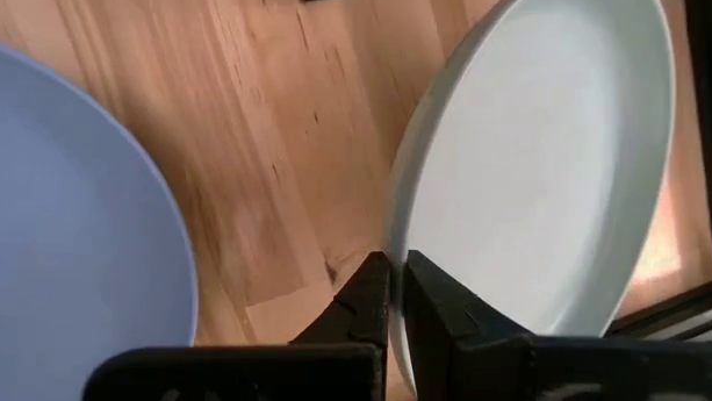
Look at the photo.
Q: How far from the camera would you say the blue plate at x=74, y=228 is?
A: 16.5 cm
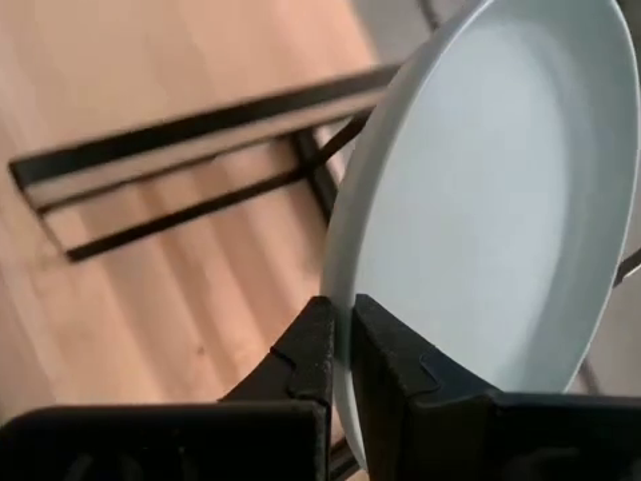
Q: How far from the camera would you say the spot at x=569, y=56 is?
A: 16.9 cm
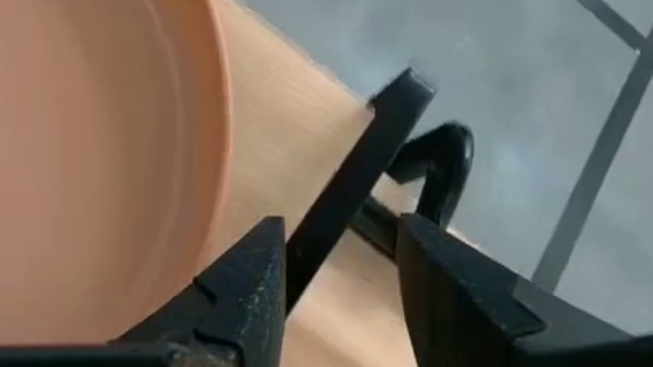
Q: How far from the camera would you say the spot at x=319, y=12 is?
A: 131.9 cm
